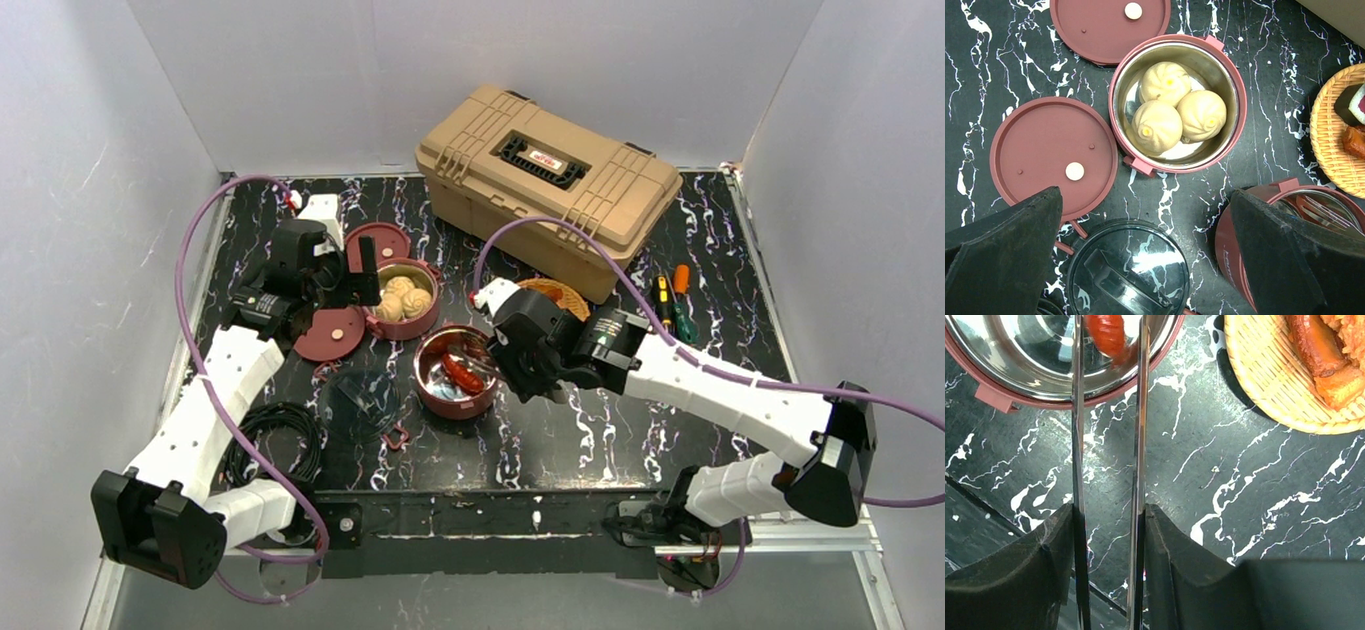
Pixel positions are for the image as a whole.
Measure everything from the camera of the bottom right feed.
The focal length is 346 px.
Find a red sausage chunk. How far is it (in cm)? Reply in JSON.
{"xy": [1105, 316], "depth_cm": 14.6}
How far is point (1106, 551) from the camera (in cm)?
33.0
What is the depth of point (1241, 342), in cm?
25.8
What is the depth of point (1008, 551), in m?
0.092
